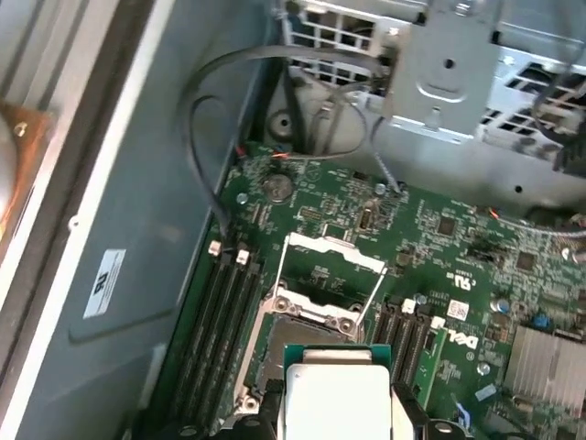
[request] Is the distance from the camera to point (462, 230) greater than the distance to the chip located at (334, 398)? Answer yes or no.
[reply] yes
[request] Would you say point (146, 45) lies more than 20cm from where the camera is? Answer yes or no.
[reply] no
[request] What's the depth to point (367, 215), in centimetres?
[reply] around 25.5cm
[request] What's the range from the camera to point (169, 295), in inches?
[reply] around 9.4in
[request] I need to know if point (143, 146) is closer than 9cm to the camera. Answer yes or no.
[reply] no
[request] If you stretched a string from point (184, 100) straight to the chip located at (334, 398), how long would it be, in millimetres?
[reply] around 152mm
